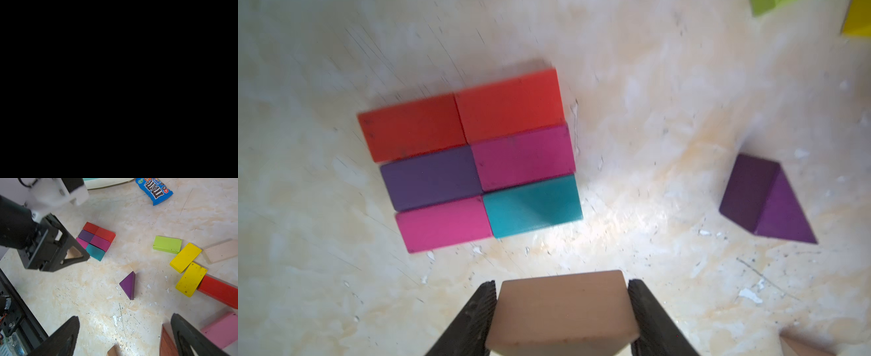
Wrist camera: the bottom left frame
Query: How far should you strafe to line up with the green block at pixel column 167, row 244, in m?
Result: 0.098 m right
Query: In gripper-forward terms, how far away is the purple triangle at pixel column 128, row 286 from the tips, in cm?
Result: 11.1 cm
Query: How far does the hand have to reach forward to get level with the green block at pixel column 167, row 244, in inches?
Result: 6.6 in
